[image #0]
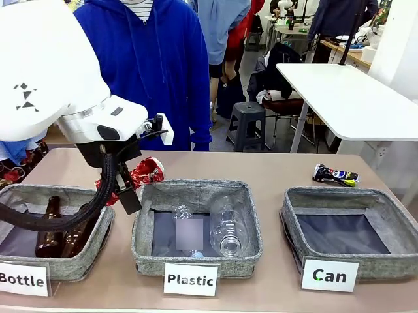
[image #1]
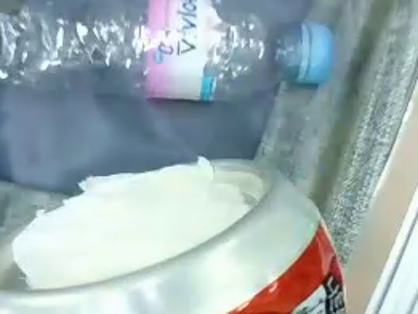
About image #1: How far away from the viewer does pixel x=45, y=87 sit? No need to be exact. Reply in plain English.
12 in, roughly.
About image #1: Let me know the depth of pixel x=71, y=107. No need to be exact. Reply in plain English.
Pixel x=71, y=107 sits about 13 in away.
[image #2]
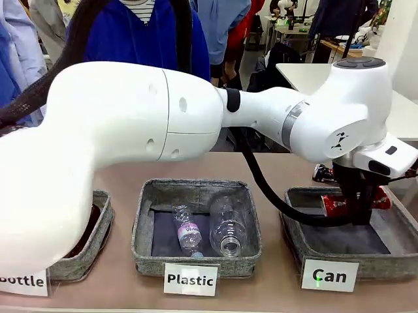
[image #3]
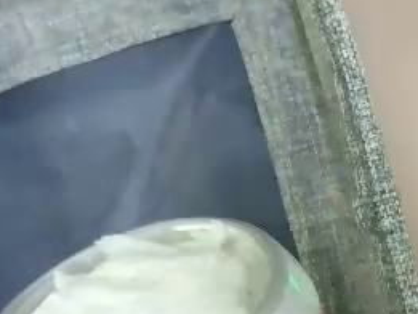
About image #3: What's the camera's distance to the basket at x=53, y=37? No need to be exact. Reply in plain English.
11 in, roughly.
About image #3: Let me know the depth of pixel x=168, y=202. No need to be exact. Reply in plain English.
11 in.
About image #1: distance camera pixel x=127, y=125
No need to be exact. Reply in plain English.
Looks like 13 in.
